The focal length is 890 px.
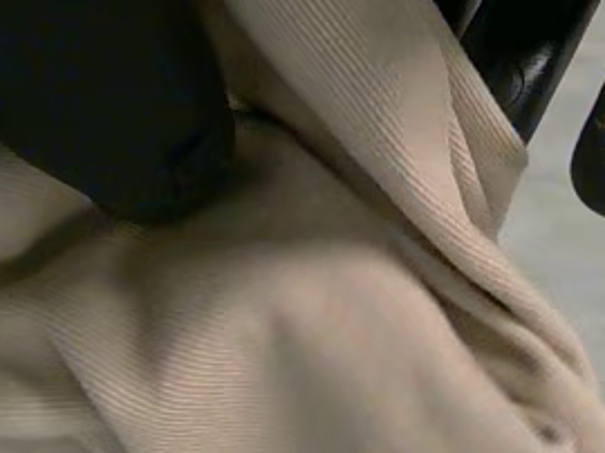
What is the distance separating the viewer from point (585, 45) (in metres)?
0.520

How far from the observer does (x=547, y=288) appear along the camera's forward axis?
51.4cm

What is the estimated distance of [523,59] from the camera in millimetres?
124

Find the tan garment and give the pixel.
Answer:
(254, 404)

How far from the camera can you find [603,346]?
50.0 cm
